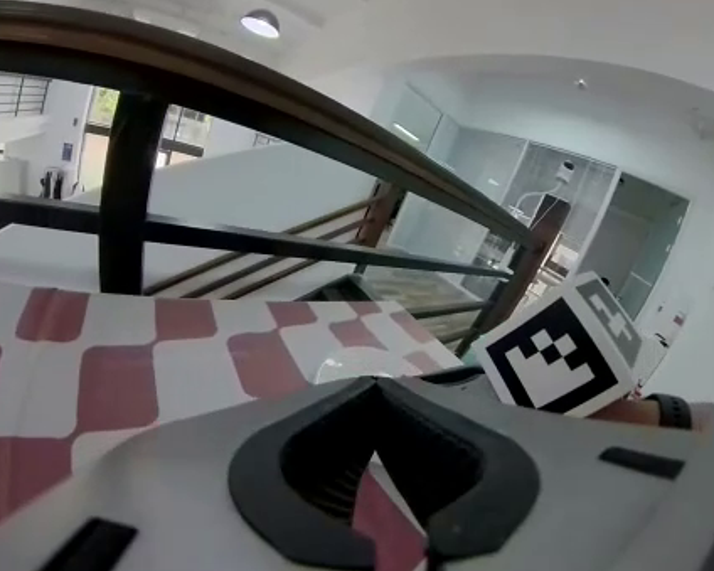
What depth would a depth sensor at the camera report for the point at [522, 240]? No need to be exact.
Somewhere near 1.0 meters.
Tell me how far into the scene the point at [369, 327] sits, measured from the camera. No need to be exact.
Roughly 0.4 meters from the viewpoint.
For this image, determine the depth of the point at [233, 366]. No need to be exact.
It's roughly 0.2 meters from the lens.
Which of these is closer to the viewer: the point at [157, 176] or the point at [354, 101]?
Closer: the point at [157, 176]
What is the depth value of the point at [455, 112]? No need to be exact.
Its depth is about 3.2 meters.
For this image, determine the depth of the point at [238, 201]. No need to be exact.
1.7 meters, roughly.
